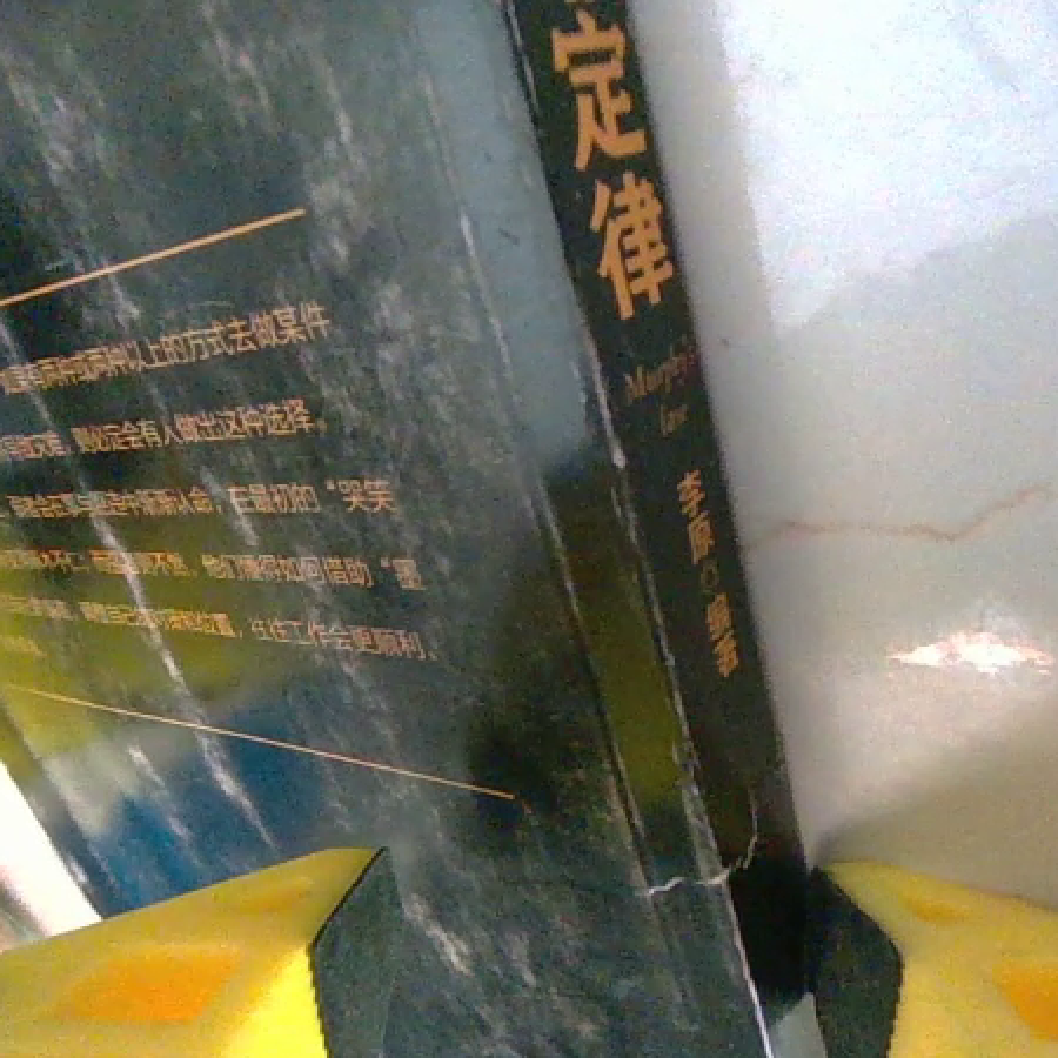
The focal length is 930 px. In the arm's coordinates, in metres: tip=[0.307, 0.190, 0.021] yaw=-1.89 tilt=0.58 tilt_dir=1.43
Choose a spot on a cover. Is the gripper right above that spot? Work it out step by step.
Cover: at (198, 471)
Spot straight below the gripper: (605, 894)
Error right in the picture ~ -0.044 m
Error up in the picture ~ 0.038 m
Picture right, in the arm's axes = (cos(yaw), sin(yaw)) = (cos(-1.89), sin(-1.89)) = (-0.314, -0.949)
Picture up, in the arm's axes = (-sin(yaw), cos(yaw)) = (0.949, -0.314)
Move = error right * picture right + error up * picture up = -0.044 * (-0.314, -0.949) + 0.038 * (0.949, -0.314) = (0.050, 0.030) m
Target = tip + move = (0.307, 0.190) + (0.050, 0.030) = (0.357, 0.220) m
Length of the move = sqrt(0.050**2 + 0.030**2) = 0.058 m
Lined up (within 0.02 m)? 0.058 >= 0.02, so no
